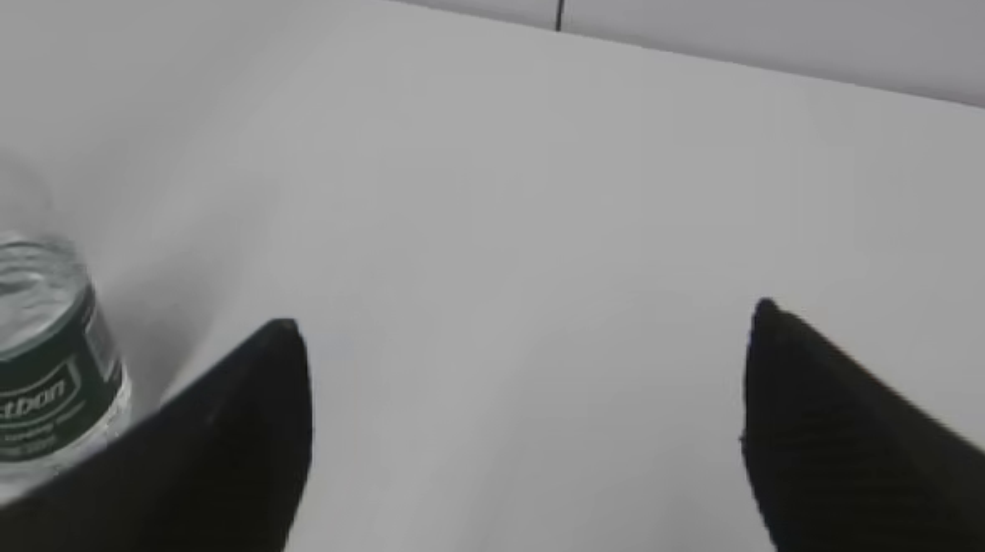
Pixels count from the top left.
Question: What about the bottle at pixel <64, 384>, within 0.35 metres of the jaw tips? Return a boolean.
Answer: true

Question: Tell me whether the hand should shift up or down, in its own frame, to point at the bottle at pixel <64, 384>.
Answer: down

